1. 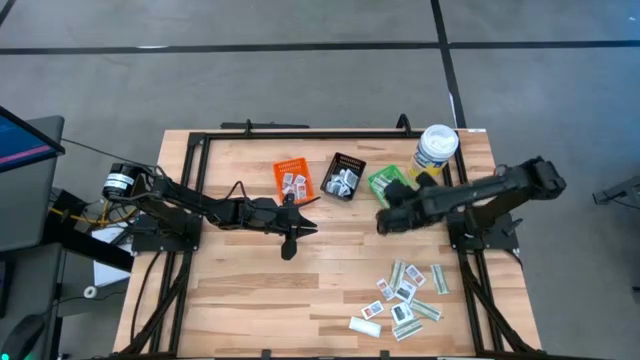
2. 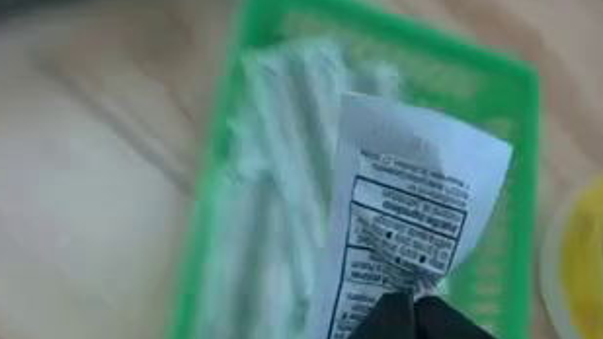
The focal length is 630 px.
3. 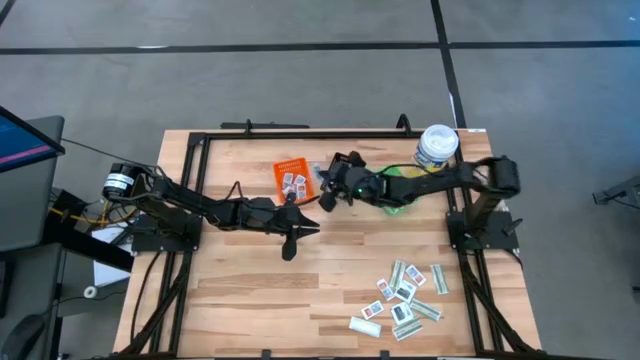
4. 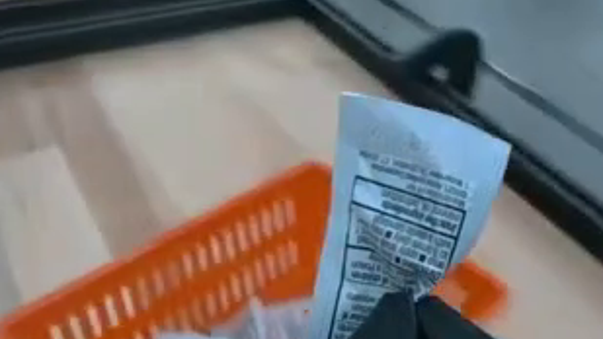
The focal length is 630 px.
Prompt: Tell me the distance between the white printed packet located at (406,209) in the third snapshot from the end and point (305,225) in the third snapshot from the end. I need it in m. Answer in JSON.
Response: {"value_m": 0.110}

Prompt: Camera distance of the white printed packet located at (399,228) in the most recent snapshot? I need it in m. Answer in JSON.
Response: {"value_m": 0.108}

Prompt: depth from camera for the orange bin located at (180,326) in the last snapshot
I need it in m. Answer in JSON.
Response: {"value_m": 0.267}

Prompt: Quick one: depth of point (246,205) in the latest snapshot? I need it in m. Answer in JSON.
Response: {"value_m": 0.271}

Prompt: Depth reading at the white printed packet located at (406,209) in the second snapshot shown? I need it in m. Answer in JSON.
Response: {"value_m": 0.108}

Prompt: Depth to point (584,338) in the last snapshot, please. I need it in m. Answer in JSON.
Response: {"value_m": 0.291}

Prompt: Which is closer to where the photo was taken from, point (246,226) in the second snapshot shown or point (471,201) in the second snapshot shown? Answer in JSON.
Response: {"value": "point (471,201) in the second snapshot shown"}

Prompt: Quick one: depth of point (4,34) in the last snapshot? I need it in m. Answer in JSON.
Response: {"value_m": 0.459}

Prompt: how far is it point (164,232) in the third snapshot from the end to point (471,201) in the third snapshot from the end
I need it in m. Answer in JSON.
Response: {"value_m": 0.145}

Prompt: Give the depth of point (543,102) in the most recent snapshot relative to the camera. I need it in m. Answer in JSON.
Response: {"value_m": 1.954}

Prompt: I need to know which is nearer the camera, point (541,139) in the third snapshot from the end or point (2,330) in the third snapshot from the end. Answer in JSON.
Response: {"value": "point (2,330) in the third snapshot from the end"}

